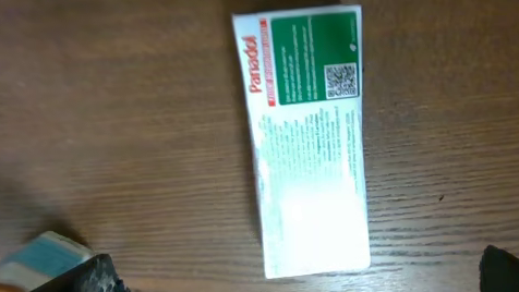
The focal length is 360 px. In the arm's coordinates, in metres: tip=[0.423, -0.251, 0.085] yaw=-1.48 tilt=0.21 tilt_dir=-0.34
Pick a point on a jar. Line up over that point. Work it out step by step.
Jar: at (14, 271)
Where the gripper would land: (271, 189)
Error right in the picture ≈ -0.113 m
Error up in the picture ≈ -0.035 m
Picture right, in the arm's axes = (cos(yaw), sin(yaw)) = (cos(-1.48), sin(-1.48)) = (0.091, -0.996)
Picture up, in the arm's axes = (-sin(yaw), cos(yaw)) = (0.996, 0.091)
Move = error right × picture right + error up × picture up = -0.113 × (0.091, -0.996) + (-0.035) × (0.996, 0.091) = (-0.045, 0.109) m
Goal = tip + move = (0.423, -0.251) + (-0.045, 0.109) = (0.378, -0.142) m
Length of the move = √((-0.045)² + 0.109²) = 0.118 m
Lined up already (within 0.02 m)? 0.118 ≥ 0.02, so no
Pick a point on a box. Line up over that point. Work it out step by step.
Box: at (309, 141)
Where the gripper would land: (271, 189)
Error right in the picture ≈ 0.017 m
Error up in the picture ≈ 0.022 m
Picture right, in the arm's axes = (cos(yaw), sin(yaw)) = (cos(-1.48), sin(-1.48)) = (0.091, -0.996)
Picture up, in the arm's axes = (-sin(yaw), cos(yaw)) = (0.996, 0.091)
Move = error right × picture right + error up × picture up = 0.017 × (0.091, -0.996) + 0.022 × (0.996, 0.091) = (0.023, -0.015) m
Goal = tip + move = (0.423, -0.251) + (0.023, -0.015) = (0.446, -0.266) m
Length of the move = √(0.023² + (-0.015)²) = 0.027 m
Lined up already (within 0.02 m)? 0.027 ≥ 0.02, so no
